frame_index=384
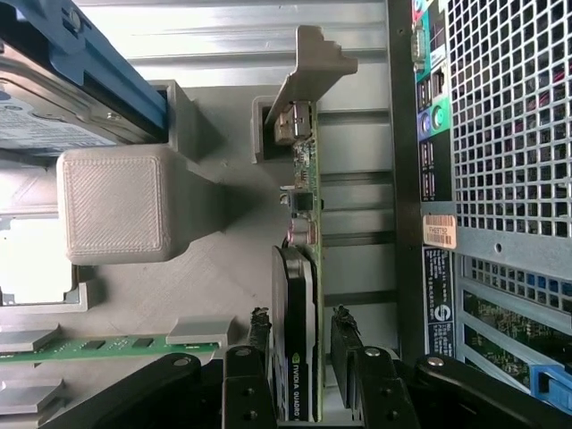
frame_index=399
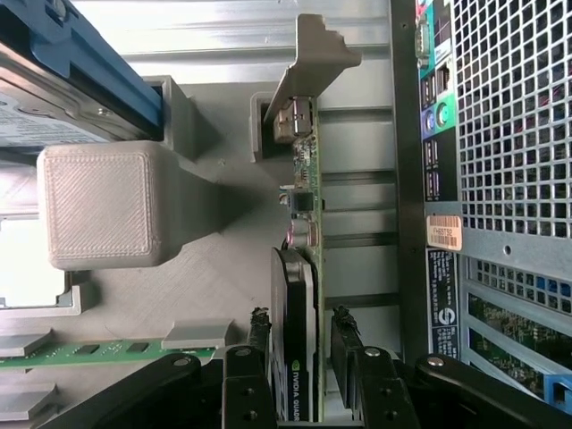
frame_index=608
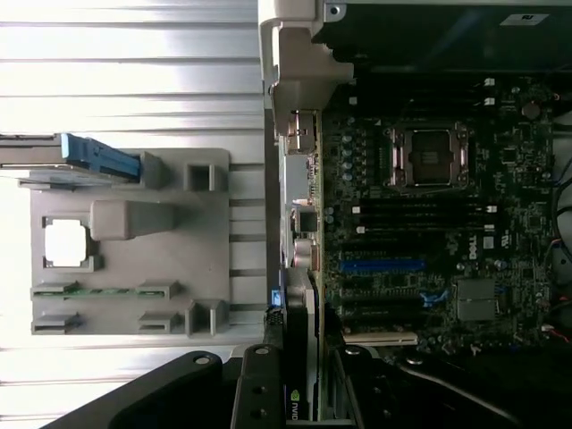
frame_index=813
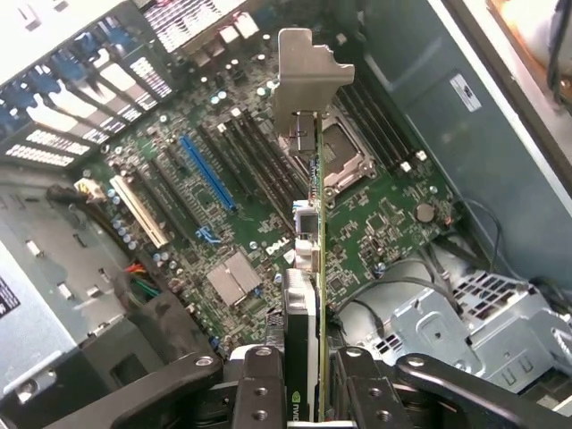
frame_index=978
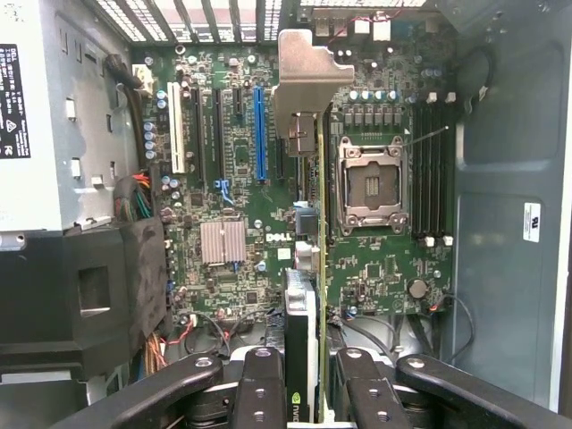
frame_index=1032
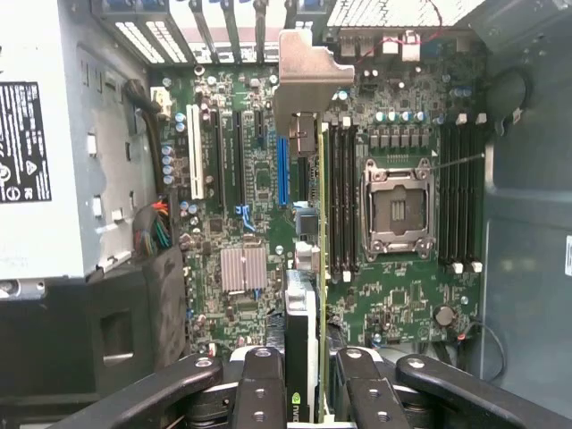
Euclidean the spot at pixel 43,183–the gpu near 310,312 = 166 mm
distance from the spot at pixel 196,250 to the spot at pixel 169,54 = 178 mm
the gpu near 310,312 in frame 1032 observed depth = 124 mm
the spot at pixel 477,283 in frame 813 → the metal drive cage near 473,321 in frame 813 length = 68 mm
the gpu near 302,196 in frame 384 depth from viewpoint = 155 mm
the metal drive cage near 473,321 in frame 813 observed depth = 320 mm
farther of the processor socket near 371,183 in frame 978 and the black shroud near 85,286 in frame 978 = the processor socket
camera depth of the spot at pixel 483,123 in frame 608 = 387 mm
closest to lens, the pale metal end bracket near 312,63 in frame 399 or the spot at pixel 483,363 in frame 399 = the pale metal end bracket near 312,63 in frame 399
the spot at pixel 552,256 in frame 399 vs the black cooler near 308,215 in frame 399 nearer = the spot at pixel 552,256 in frame 399
